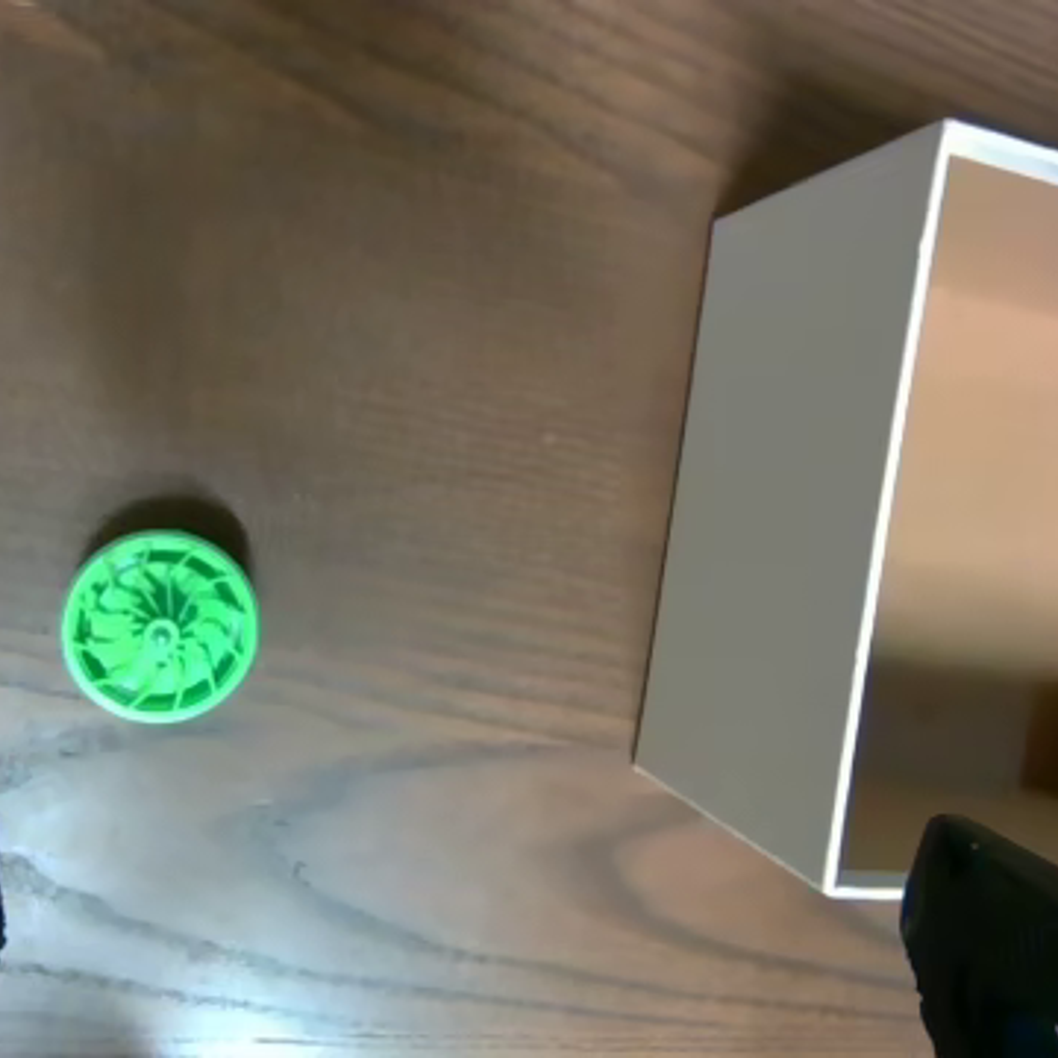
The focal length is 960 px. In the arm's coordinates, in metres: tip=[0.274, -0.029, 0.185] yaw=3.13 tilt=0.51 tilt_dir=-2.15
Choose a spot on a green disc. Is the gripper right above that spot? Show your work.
Green disc: at (160, 598)
Spot straight below the gripper: (250, 630)
Error right in the picture ≈ -0.024 m
Error up in the picture ≈ 0.009 m
Picture right, in the arm's axes = (cos(yaw), sin(yaw)) = (cos(3.13), sin(3.13)) = (-1.000, 0.012)
Picture up, in the arm's axes = (-sin(yaw), cos(yaw)) = (-0.012, -1.000)
Move = error right · picture right + error up · picture up = -0.024 · (-1.000, 0.012) + 0.009 · (-0.012, -1.000) = (0.024, -0.009) m
Goal = tip + move = (0.274, -0.029) + (0.024, -0.009) = (0.298, -0.038) m
Distance to move = √(0.024² + (-0.009)²) = 0.026 m
Lined up (within 0.02 m)? 0.026 ≥ 0.02, so no
